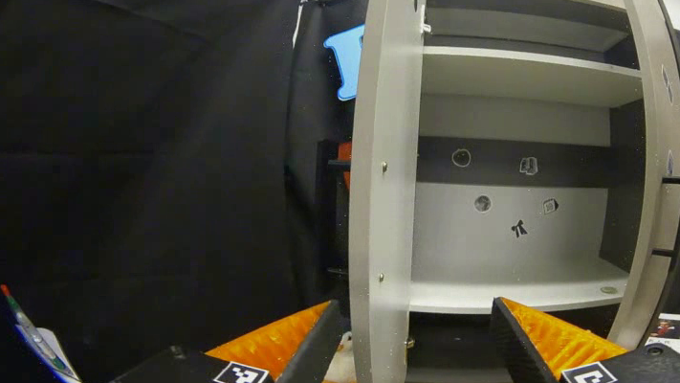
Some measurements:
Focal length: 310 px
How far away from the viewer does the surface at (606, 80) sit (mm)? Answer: ~348 mm.
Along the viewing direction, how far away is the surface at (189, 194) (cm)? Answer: ~78 cm.
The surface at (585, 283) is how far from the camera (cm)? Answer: ~42 cm.
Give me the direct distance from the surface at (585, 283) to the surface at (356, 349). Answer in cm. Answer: ~50 cm.
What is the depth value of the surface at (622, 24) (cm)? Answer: ~31 cm.
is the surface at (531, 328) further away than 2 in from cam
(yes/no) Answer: Yes.
